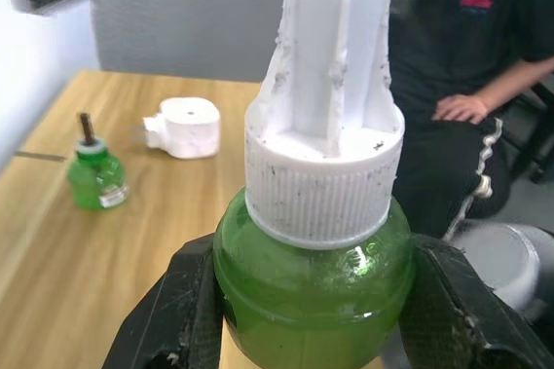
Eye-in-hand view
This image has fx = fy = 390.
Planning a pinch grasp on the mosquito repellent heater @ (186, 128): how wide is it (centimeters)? 7.6 cm
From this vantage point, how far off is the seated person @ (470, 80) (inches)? 35.2 in
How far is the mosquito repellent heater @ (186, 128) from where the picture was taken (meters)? 0.383 m
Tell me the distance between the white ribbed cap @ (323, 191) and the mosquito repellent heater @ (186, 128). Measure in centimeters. 35.0 cm
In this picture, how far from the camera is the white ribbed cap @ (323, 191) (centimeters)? 5.7 cm
